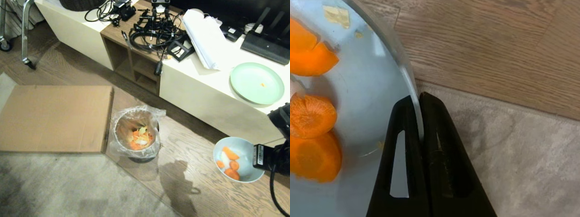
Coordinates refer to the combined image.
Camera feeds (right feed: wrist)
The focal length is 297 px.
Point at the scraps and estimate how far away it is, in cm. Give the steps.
Position in the image: (301, 101)
Edges: (307, 138), (313, 96)
Size in the image = √((313 - 307)² + (138 - 96)²) = 42 px
Physical size ≈ 2.1 cm
Depth = focal length × physical size / size in the image = 297 × 2.1 / 42 = 14.9 cm
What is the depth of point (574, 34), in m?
0.620
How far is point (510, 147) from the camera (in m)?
0.806
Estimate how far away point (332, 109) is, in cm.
14.1
